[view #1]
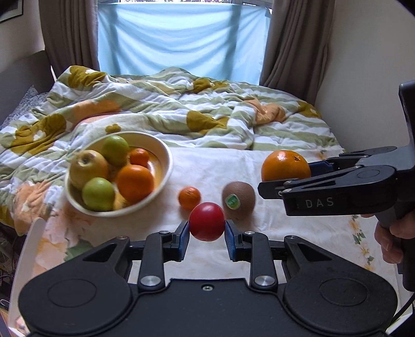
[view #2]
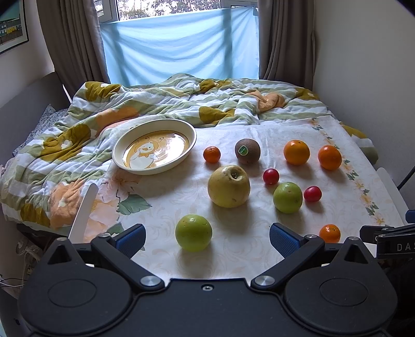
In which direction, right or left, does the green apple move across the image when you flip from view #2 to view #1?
Left
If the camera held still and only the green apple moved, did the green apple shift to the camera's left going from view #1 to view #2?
No
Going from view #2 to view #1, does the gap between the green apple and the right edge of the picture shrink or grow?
Grow
